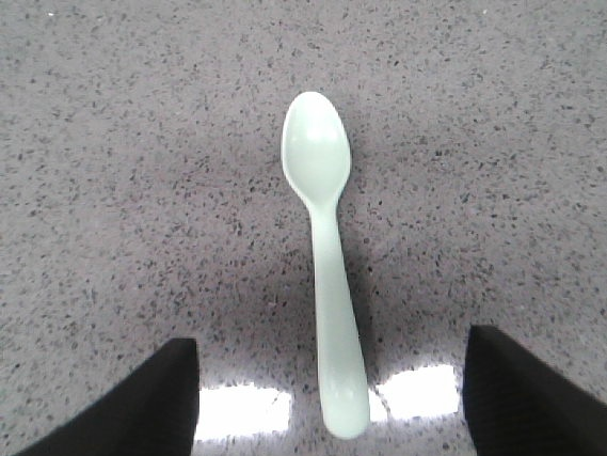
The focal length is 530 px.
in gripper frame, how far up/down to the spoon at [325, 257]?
down by 1.1 inches
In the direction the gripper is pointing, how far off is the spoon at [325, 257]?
4.7 inches
